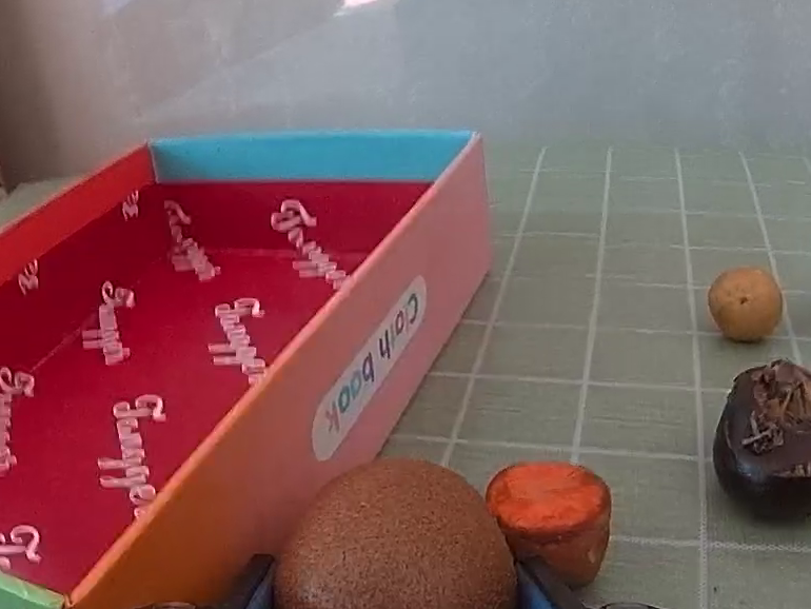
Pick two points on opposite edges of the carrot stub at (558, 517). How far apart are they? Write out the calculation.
True span ≈ 3.2 cm
Endpoints: (488, 482), (608, 542)
Apparent span = √((608 − 488)² + (542 − 482)²) = 134 px
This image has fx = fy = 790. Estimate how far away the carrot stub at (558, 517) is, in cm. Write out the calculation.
Depth = focal length × true span ÷ apparent span = 790 × 3.2 ÷ 134 = 18.9 cm
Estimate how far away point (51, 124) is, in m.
0.584
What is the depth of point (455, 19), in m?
0.460
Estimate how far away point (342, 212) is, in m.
0.333
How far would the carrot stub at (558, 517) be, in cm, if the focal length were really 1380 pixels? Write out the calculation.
Depth = focal length × true span ÷ apparent span = 1380 × 3.2 ÷ 134 = 33.0 cm
